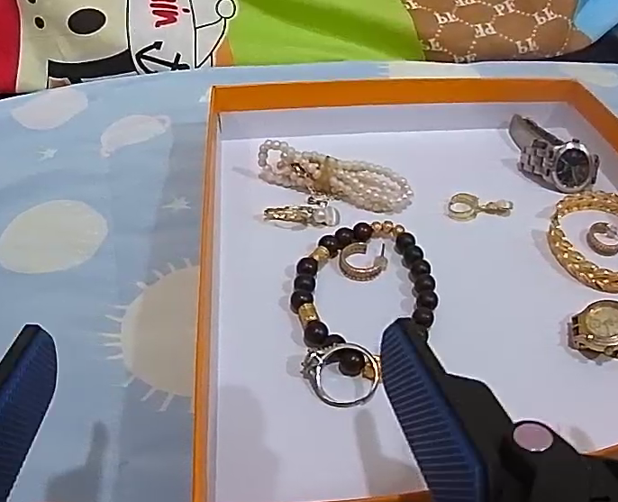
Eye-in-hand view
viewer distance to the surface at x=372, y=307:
0.199m.
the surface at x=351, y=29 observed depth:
0.390m.
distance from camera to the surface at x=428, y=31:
0.381m.
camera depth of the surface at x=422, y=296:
0.195m.
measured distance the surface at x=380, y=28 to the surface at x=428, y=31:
0.036m.
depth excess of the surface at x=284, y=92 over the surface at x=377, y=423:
0.100m.
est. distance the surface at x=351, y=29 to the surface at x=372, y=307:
0.265m.
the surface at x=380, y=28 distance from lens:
0.386m.
